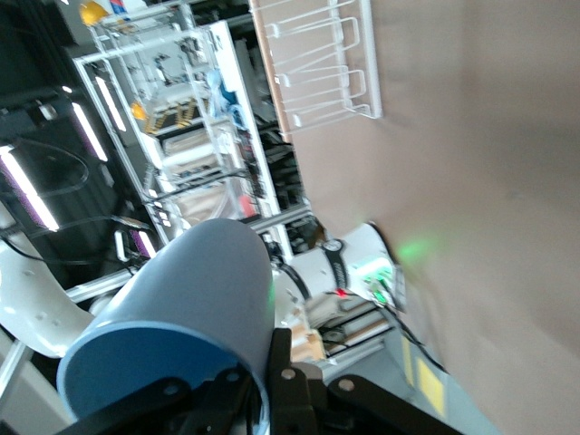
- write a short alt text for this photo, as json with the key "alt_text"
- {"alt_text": "a gripper holding a cup in a workspace with a robot arm, a metal frame and a white wire rack"}
- Please tell me the depth of the cup at pixel (187, 303) as seen from the camera. Round it.
- 0.12 m.
- How long would a straight line from the spot at pixel (393, 198) to the spot at pixel (179, 381) be? Round it.
- 0.69 m.
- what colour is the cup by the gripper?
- the cup is light blue.
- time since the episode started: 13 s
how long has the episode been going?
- 13 seconds
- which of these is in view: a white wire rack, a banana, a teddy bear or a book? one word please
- rack
